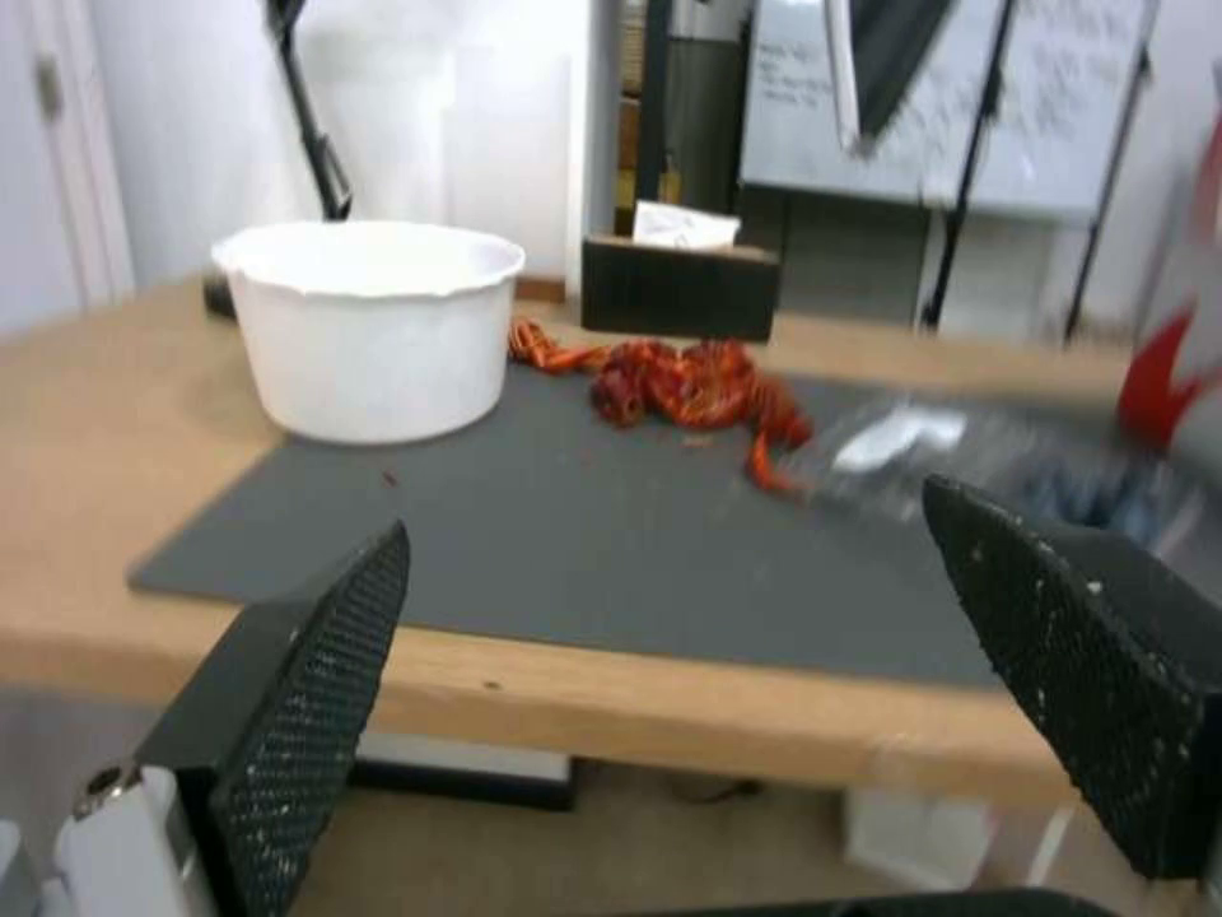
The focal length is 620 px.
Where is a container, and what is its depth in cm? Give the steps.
Pixel: (376, 322)
Edge pixels: (242, 333), (507, 333)
Size in the image = 507 - 242 = 265 px
Physical size ≈ 18.1 cm
Distance = focal length × physical size / size in the image = 620 × 18.1 / 265 = 42.3 cm
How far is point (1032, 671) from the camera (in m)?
0.09
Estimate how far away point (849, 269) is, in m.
2.78
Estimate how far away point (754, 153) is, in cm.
241.0
